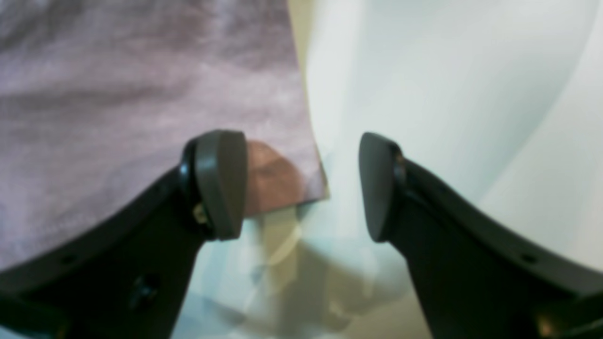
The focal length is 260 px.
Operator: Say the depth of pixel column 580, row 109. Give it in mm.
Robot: roughly 145 mm
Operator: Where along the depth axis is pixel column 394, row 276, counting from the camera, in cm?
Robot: roughly 15.0 cm
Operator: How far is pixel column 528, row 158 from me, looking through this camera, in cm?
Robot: roughly 14.7 cm
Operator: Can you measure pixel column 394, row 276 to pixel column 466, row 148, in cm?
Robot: roughly 8.2 cm
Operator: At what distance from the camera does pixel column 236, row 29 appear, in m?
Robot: roughly 0.109 m
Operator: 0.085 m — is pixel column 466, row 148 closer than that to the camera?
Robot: no
